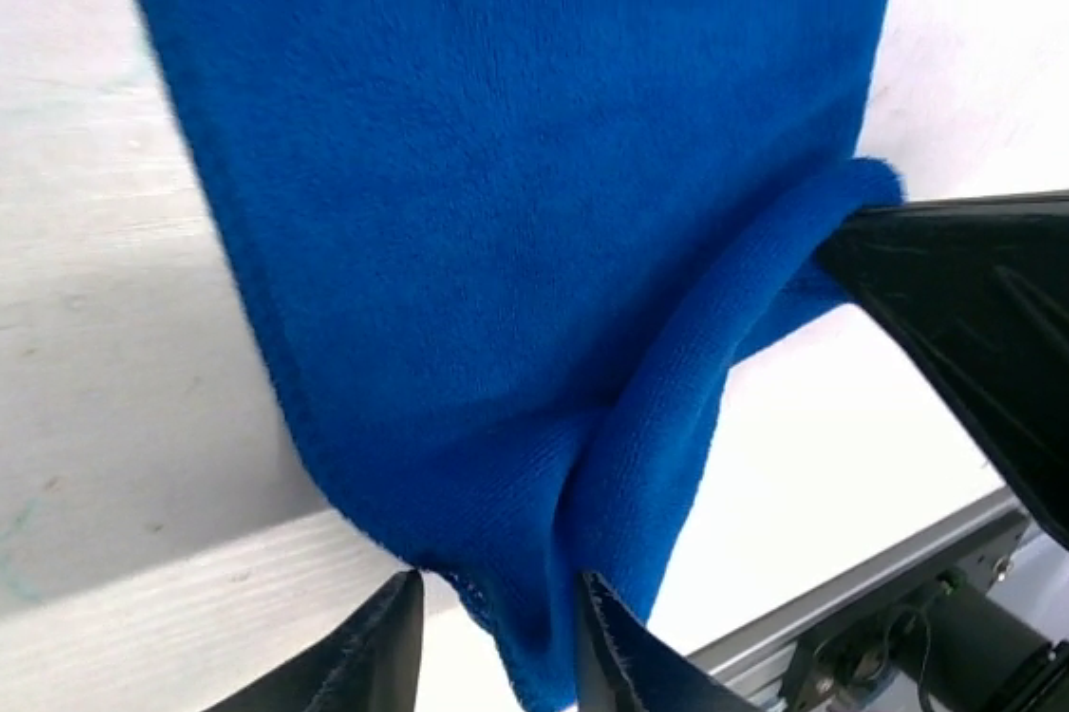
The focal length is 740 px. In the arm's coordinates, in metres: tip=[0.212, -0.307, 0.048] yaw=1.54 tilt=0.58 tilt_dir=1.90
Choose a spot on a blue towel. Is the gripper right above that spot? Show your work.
Blue towel: at (513, 219)
Spot straight below the gripper: (492, 571)
Offset right in the image ≈ 0.024 m
Offset up in the image ≈ 0.059 m
Image right, in the arm's axes = (cos(yaw), sin(yaw)) = (cos(1.54), sin(1.54)) = (0.031, 1.000)
Image up, in the arm's axes = (-sin(yaw), cos(yaw)) = (-1.000, 0.031)
Move = offset right × image right + offset up × image up = 0.024 × (0.031, 1.000) + 0.059 × (-1.000, 0.031) = (-0.058, 0.026) m
Target = tip + move = (0.212, -0.307) + (-0.058, 0.026) = (0.154, -0.281) m
Distance to move = √((-0.058)² + 0.026²) = 0.064 m
Lined up (within 0.02 m)? 0.064 ≥ 0.02, so no
